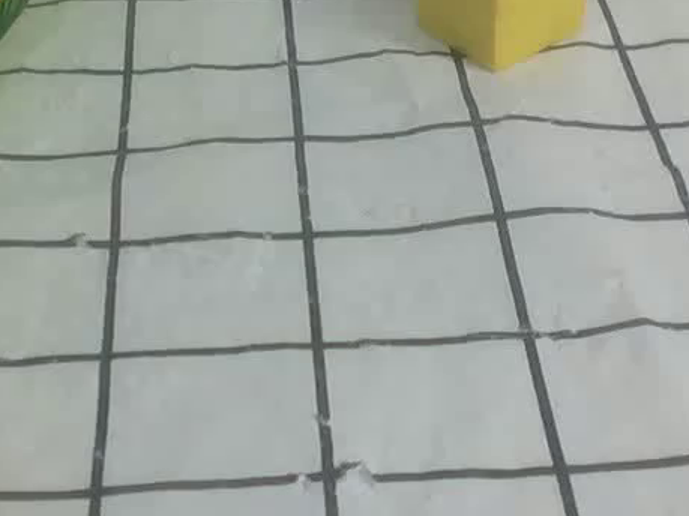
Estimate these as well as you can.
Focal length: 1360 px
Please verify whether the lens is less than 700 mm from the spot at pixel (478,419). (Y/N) Y
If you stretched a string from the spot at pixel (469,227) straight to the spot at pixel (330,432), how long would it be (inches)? 3 in
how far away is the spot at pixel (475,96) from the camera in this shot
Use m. 0.38 m
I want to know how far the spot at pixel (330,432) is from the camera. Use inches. 11 in
